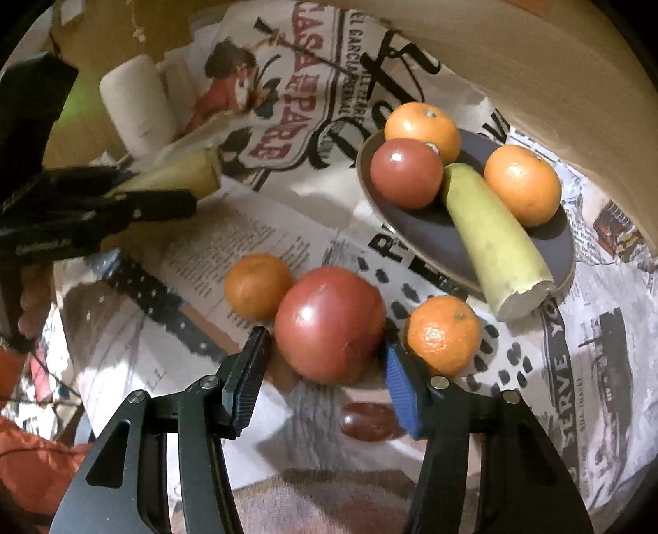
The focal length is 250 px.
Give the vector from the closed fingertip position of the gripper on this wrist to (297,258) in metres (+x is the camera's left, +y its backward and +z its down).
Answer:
(0.016, -0.022, -0.045)

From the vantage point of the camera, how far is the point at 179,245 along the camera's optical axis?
6.00 inches

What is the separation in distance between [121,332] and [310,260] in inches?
5.01

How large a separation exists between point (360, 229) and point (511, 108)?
266mm

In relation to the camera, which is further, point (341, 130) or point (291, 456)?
point (341, 130)

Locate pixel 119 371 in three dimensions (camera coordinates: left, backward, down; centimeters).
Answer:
(11.5, -10.3, 5.7)

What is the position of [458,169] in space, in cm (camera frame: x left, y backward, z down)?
(-8.7, -13.7, -6.6)

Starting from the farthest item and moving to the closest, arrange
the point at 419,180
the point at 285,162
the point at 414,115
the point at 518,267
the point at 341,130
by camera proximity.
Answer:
the point at 341,130
the point at 285,162
the point at 414,115
the point at 419,180
the point at 518,267

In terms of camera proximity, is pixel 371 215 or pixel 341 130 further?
pixel 341 130

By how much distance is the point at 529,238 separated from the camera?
92 mm

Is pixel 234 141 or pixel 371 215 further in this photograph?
pixel 234 141

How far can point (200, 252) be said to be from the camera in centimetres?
15.1

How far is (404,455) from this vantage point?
0.287 ft

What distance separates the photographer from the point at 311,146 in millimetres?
216

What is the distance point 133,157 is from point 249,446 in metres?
0.377

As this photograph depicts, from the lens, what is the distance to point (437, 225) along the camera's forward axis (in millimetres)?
152

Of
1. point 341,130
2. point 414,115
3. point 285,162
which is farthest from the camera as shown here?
point 341,130

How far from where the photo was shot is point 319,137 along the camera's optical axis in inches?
8.62

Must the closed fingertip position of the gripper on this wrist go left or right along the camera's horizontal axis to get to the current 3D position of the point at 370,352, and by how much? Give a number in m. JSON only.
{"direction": "right", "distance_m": 0.018}

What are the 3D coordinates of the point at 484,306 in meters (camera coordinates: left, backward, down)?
(-0.095, -0.127, 0.020)

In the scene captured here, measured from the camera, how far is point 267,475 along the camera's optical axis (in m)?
0.084

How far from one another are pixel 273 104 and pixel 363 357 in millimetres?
284

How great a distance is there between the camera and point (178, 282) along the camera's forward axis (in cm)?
13.7

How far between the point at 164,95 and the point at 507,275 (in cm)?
40.7

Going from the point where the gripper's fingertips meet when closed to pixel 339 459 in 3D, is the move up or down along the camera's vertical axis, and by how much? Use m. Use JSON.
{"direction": "down", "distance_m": 0.045}

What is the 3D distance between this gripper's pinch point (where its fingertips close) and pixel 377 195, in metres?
0.093

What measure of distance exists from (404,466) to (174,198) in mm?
178
